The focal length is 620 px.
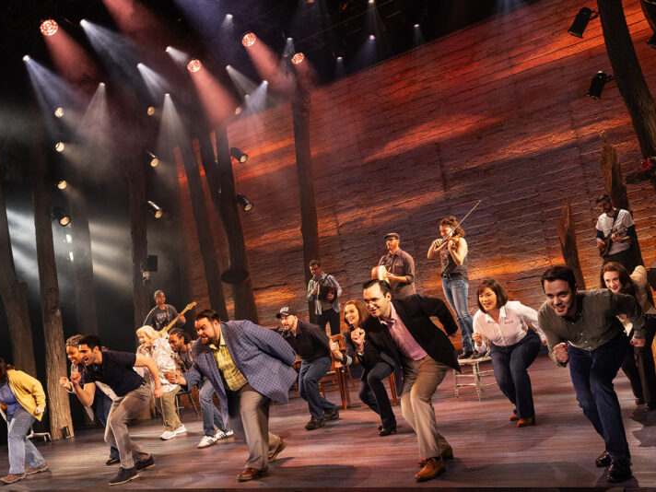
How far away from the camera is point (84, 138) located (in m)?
12.4

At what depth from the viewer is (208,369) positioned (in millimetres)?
5050

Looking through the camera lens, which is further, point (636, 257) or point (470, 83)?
point (470, 83)

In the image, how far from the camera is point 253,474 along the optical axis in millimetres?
4772

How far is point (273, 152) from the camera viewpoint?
12552 mm

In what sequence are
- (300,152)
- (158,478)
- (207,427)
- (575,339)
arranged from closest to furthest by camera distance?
(575,339), (158,478), (207,427), (300,152)

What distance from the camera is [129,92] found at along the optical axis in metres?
12.3

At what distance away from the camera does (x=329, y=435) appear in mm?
6130

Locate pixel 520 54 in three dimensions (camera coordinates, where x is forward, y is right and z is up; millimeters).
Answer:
(9963, 3072, 3058)

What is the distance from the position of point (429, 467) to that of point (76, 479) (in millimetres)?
3963

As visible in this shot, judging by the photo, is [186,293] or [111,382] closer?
[111,382]

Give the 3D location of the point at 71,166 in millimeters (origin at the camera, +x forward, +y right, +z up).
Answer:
(12293, -5131, 1593)

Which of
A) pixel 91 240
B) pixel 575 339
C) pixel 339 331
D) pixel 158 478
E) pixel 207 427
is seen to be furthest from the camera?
pixel 91 240

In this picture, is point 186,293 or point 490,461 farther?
point 186,293

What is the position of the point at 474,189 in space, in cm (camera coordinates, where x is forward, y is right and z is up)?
(1035, 243, 94)

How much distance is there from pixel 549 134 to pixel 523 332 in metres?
5.50

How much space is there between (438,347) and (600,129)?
6588mm

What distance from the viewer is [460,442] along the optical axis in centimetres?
484

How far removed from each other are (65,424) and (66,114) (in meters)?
5.76

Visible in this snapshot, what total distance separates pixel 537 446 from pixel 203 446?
3.83 m

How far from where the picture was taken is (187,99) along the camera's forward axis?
41.1 ft

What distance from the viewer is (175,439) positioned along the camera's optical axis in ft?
25.7

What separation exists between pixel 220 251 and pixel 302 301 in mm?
2250
